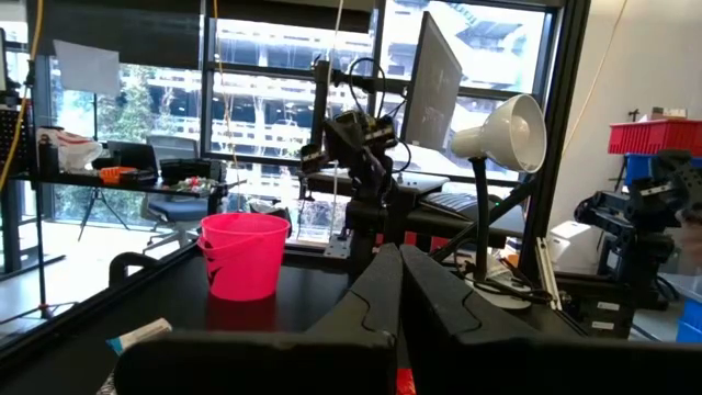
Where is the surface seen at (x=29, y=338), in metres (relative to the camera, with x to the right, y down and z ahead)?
(-0.363, 0.153, 0.393)

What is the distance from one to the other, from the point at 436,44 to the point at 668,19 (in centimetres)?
297.2

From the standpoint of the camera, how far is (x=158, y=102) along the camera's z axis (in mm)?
3286

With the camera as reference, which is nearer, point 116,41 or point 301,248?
point 301,248

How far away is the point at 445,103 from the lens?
1376 mm

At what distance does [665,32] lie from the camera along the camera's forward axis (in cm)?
283.5

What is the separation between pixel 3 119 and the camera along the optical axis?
69.38 inches

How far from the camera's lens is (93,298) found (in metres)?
0.487

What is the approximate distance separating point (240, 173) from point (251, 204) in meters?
0.338

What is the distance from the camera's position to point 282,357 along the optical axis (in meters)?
0.035

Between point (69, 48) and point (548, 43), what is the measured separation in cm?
416.1

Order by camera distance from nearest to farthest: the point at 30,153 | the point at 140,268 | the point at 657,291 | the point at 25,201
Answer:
1. the point at 140,268
2. the point at 657,291
3. the point at 30,153
4. the point at 25,201

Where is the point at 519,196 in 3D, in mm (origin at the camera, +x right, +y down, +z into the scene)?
(337, -9, 722)

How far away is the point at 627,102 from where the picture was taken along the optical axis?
2.945m

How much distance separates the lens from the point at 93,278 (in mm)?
2436

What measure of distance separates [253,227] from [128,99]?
3.378 m

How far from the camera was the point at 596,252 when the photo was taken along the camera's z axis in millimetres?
3088

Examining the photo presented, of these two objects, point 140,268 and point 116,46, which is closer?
point 140,268

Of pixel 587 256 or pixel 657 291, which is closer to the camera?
pixel 657 291

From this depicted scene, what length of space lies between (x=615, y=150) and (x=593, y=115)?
2.458 feet

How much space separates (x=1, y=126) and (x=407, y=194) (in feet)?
6.813

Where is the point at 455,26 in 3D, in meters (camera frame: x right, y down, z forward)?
(0.925, -1.591, 3.220)

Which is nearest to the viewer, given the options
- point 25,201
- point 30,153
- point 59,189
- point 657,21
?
point 30,153
